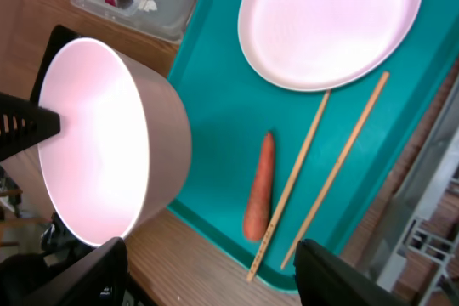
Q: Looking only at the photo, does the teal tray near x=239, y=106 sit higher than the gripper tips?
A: Yep.
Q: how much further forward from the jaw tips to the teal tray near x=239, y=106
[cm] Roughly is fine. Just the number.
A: 28
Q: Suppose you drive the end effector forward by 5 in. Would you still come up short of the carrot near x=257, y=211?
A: Yep.
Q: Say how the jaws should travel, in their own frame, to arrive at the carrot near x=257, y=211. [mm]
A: 53 to the right, 121 down, 187 forward
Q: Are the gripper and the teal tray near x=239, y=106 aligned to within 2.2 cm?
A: Nope.
